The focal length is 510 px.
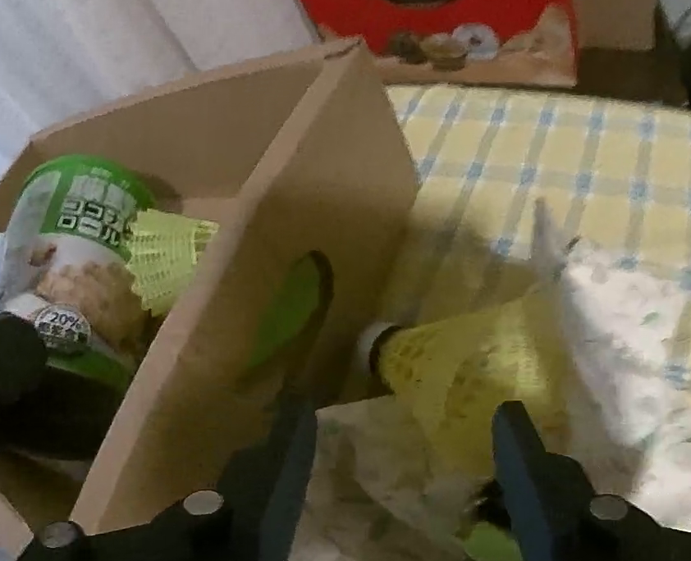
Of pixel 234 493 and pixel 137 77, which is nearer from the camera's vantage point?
pixel 234 493

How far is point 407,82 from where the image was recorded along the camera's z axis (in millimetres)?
640

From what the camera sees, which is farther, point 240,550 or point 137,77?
point 137,77

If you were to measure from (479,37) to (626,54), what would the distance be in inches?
7.90

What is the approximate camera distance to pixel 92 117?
31.9cm

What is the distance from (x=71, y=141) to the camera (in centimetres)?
35.6

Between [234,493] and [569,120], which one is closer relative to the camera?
[234,493]

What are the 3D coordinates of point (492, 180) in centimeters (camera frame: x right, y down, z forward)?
(7.6, -5.3, 25.3)

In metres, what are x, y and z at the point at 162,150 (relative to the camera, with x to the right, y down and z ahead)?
(-0.124, -0.086, 0.317)

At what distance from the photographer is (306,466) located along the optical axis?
0.103m

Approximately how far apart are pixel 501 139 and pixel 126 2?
0.314 meters

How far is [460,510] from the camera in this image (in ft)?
0.493

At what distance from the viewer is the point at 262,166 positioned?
0.567 feet

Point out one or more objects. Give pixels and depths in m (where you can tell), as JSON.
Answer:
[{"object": "open cardboard box", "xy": [250, 259], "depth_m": 0.161}, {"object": "green-and-white can", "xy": [78, 234], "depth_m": 0.230}, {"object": "yellow shuttlecock", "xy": [168, 251], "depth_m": 0.250}, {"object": "green-lidded clear container", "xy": [496, 554]}, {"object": "white patterned cloth", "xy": [628, 308], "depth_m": 0.141}]

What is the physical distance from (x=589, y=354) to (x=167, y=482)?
0.399 ft

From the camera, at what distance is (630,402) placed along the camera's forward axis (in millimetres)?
102

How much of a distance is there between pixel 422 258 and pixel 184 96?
0.160 meters

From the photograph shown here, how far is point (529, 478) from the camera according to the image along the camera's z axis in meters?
0.083
